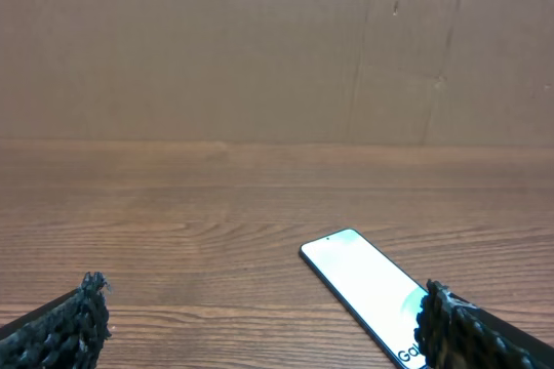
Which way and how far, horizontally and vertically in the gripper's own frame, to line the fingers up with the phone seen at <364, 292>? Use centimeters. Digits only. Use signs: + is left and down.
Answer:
-8.9, 15.1
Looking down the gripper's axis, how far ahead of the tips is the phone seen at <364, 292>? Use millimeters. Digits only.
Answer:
160
